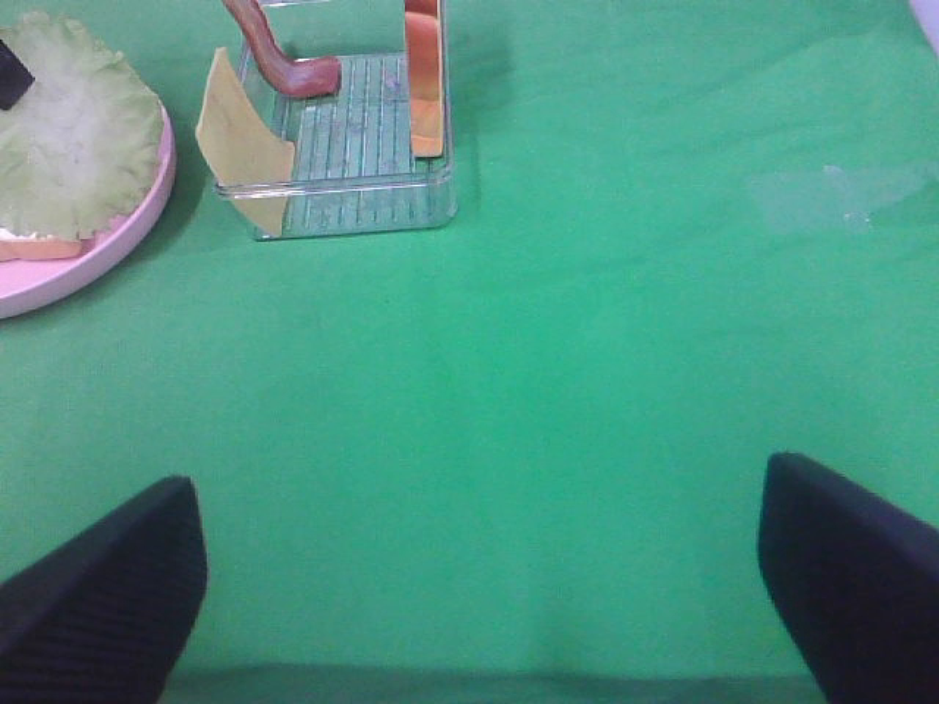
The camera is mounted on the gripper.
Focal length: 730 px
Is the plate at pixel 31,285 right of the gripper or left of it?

left

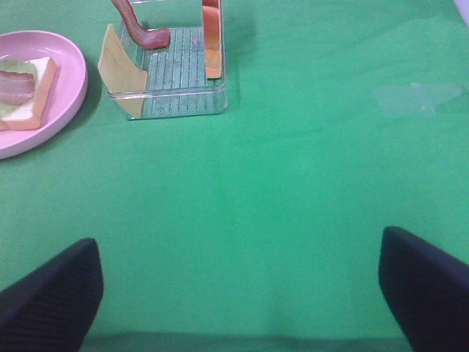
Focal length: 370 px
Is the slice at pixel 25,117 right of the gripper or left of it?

left

